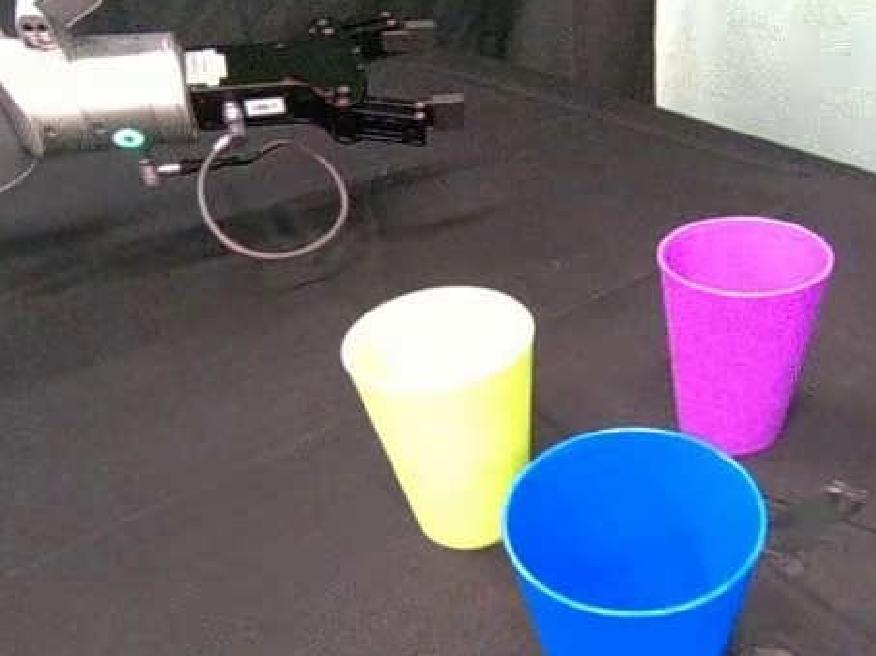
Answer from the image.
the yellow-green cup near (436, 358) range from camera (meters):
0.281
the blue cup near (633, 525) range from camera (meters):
0.233
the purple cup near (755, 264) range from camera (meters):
0.314
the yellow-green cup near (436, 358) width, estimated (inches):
2.1
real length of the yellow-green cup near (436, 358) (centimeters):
9.4
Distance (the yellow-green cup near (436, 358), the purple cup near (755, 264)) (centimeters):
13.8
